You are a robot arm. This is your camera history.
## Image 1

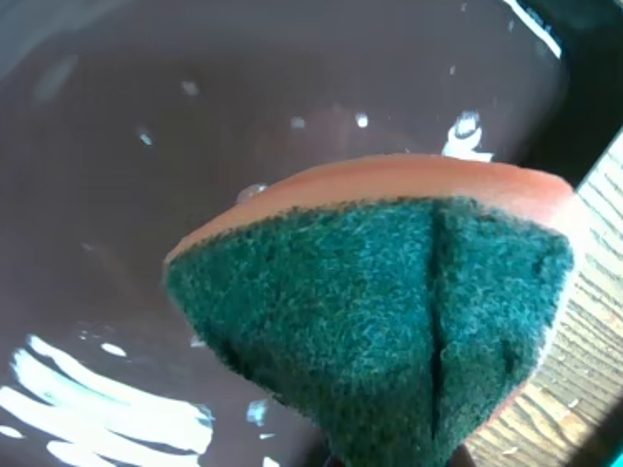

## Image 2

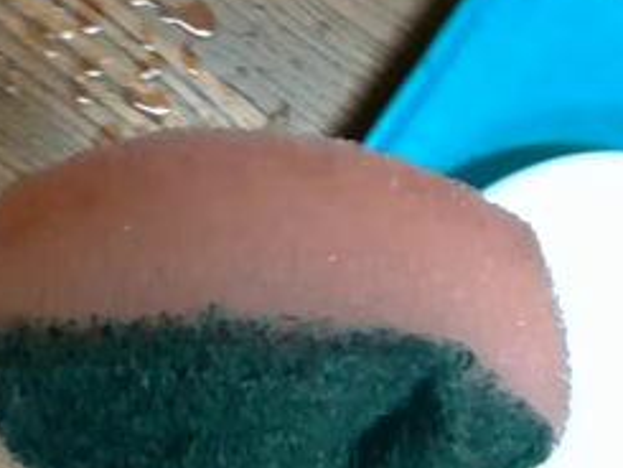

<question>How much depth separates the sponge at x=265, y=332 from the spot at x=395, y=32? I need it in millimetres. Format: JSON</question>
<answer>{"result_mm": 212}</answer>
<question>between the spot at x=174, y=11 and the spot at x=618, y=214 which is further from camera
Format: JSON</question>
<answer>{"result": "spot at x=618, y=214"}</answer>
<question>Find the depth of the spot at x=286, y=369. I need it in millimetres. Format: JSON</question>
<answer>{"result_mm": 59}</answer>
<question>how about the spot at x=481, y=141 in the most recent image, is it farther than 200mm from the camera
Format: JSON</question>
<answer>{"result": true}</answer>
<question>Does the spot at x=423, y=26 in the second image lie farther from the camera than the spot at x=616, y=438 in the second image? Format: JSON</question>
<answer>{"result": false}</answer>
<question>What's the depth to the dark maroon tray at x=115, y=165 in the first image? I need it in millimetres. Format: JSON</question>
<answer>{"result_mm": 191}</answer>
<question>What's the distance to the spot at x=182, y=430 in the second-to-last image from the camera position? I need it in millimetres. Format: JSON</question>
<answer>{"result_mm": 216}</answer>
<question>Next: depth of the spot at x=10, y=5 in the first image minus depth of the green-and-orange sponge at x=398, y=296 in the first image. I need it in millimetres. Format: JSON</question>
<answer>{"result_mm": 115}</answer>
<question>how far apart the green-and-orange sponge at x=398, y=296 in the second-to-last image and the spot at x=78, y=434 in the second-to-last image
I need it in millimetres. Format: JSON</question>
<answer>{"result_mm": 191}</answer>
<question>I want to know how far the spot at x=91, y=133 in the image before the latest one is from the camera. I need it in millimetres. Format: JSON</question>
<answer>{"result_mm": 188}</answer>
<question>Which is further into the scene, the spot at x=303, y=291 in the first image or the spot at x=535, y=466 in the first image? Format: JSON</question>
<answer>{"result": "spot at x=535, y=466 in the first image"}</answer>
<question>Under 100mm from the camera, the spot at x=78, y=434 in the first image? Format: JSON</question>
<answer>{"result": false}</answer>
